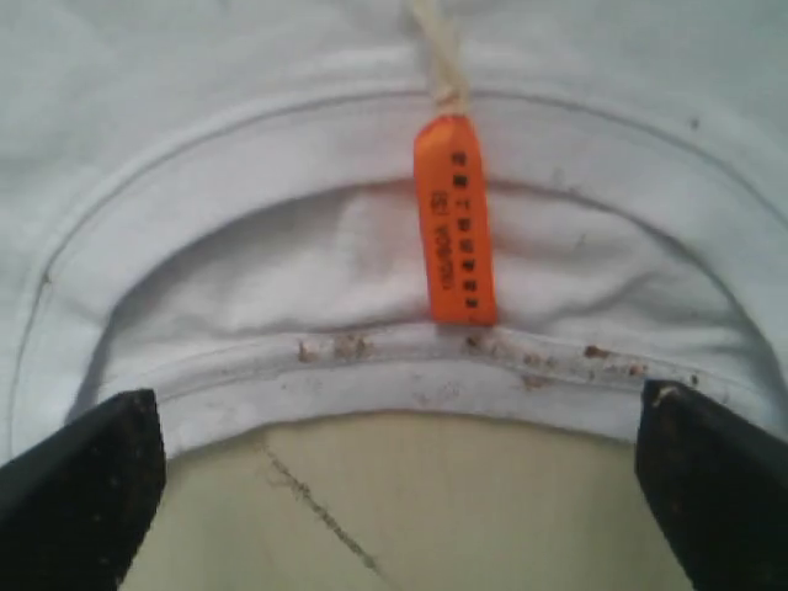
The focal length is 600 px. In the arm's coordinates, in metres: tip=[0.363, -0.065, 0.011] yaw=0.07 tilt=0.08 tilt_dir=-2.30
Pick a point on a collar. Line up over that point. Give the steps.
Collar: pixel (369, 357)
Spot straight below the gripper: (404, 361)
Gap right in the picture ≈ -0.008 m
Gap up in the picture ≈ 0.001 m
Picture right, in the arm's axes = (cos(yaw), sin(yaw)) = (cos(0.07), sin(0.07)) = (0.998, 0.070)
Picture up, in the arm's axes = (-sin(yaw), cos(yaw)) = (-0.070, 0.998)
Move = gap right × picture right + gap up × picture up = -0.008 × (0.998, 0.070) + 0.001 × (-0.070, 0.998) = (-0.008, 0.000) m
Goal = tip + move = (0.363, -0.065) + (-0.008, 0.000) = (0.355, -0.065) m
Length of the move = √((-0.008)² + 0.000²) = 0.008 m
Lined up before moving (within 0.02 m)? 0.008 < 0.02, so yes
